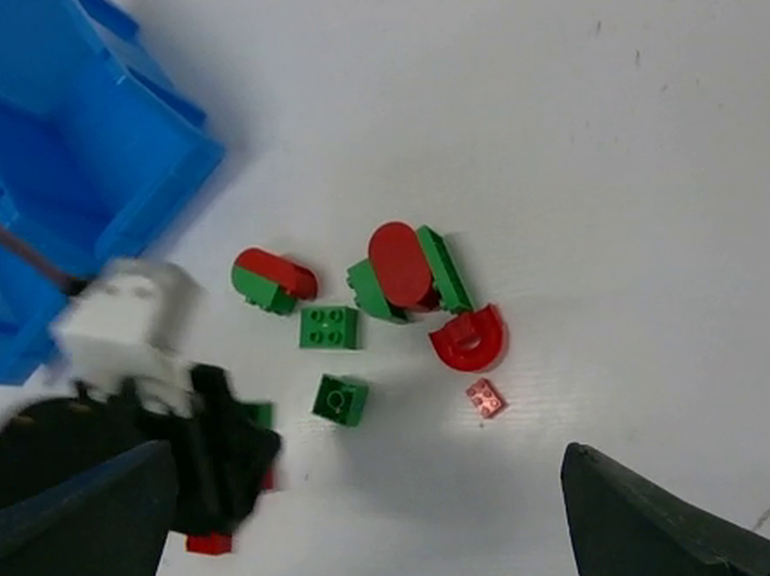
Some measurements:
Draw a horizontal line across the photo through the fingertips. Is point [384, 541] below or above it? In the photo, point [384, 541] is below the fingertips.
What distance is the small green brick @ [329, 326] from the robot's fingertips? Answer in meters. 0.368 m away.
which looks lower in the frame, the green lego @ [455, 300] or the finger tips In the frame, the finger tips appear lower than the green lego @ [455, 300].
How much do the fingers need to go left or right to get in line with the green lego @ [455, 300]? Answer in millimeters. Should be 47 mm to the right.
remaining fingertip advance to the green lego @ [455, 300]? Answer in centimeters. That'd be 25.1 cm.
